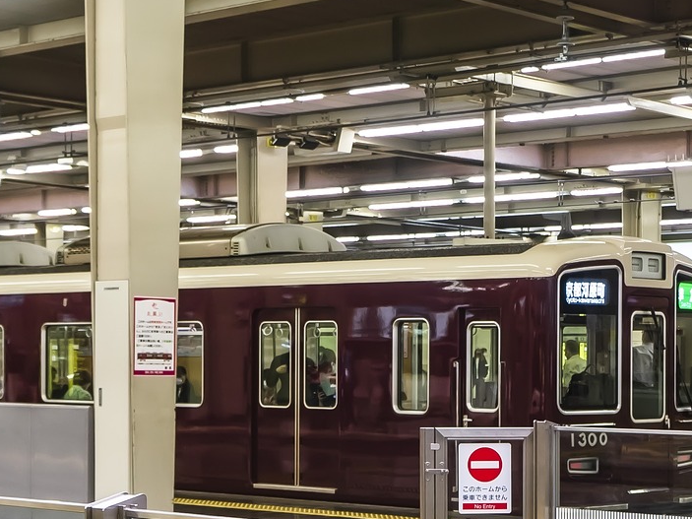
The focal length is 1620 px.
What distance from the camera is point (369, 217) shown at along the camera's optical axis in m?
37.0

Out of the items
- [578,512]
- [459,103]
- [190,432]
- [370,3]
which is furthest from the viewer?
[459,103]

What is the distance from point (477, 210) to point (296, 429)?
24.0 metres

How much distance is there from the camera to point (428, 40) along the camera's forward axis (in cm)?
1981

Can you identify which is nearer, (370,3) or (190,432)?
(190,432)

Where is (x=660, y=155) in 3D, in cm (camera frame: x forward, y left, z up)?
(2907, -568, 188)

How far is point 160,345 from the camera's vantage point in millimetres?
13558

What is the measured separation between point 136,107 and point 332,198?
23391 mm

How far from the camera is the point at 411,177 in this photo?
1295 inches

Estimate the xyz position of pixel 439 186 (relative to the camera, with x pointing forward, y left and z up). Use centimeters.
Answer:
(3431, -198, 153)

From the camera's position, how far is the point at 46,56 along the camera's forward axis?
74.0 feet

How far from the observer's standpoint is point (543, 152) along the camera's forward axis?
101 ft

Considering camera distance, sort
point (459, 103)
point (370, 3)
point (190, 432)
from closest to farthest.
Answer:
point (190, 432) → point (370, 3) → point (459, 103)

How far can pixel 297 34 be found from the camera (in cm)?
2098

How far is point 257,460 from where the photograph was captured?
15.6 m

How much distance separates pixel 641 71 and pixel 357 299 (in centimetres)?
885

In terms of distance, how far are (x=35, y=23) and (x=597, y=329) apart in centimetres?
901

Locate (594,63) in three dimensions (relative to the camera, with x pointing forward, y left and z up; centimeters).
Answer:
(2104, -322, 253)

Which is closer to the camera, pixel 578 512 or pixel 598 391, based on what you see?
pixel 578 512

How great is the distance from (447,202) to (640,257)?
22.8m

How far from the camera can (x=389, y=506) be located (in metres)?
14.4

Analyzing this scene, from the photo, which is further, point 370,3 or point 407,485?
point 370,3

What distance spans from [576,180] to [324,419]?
1810 centimetres
